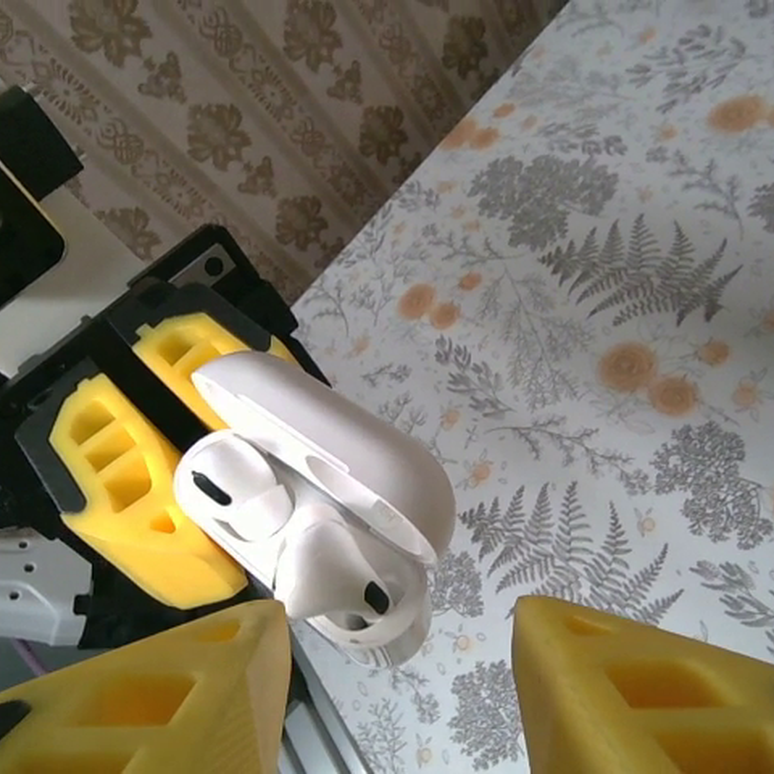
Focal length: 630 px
Question: Along the horizontal axis, does the gripper sit right of the white earbud seen at [236, 492]? Answer yes or no.
Answer: yes

Question: To avoid a collision with the open charging case seen at [341, 573], should the gripper sidestep left or right?
Answer: right

